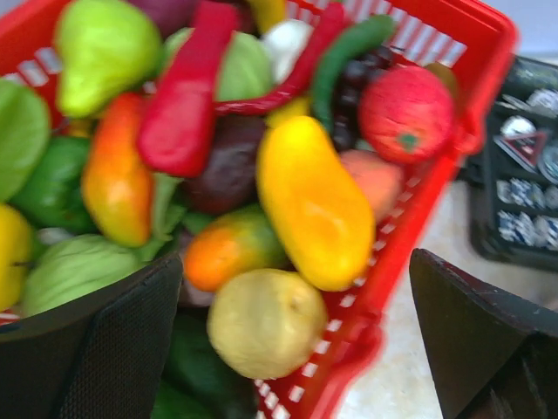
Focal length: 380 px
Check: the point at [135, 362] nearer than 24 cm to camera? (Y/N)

Y

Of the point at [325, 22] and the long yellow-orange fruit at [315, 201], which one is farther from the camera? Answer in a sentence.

Of the long yellow-orange fruit at [315, 201] and the point at [325, 22], the one sitting further away is the point at [325, 22].

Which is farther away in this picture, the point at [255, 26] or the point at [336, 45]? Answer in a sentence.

Of the point at [255, 26] and the point at [336, 45], the more remote from the camera is the point at [255, 26].

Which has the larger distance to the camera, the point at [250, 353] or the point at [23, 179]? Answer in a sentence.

In terms of distance to the camera, between the point at [250, 353] and the point at [23, 179] the larger belongs to the point at [23, 179].

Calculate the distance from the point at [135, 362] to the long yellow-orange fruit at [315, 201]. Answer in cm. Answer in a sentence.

A straight line from the point at [135, 362] to the long yellow-orange fruit at [315, 201] would be 14.6 cm long.

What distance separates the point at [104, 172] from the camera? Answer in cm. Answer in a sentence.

The distance from the camera to the point at [104, 172] is 25.0 cm.

